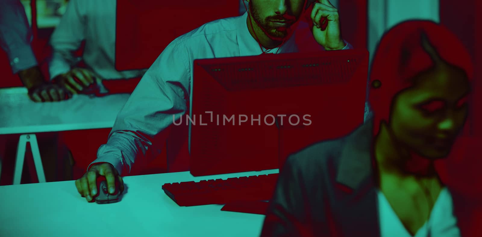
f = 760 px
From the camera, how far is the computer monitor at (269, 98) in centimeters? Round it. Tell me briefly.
Estimated at 202 centimeters.
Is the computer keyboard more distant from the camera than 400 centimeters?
Nope
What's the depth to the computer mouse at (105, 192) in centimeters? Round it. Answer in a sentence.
The camera is 223 centimeters from the computer mouse at (105, 192).
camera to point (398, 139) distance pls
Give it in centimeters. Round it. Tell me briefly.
193 centimeters or so.
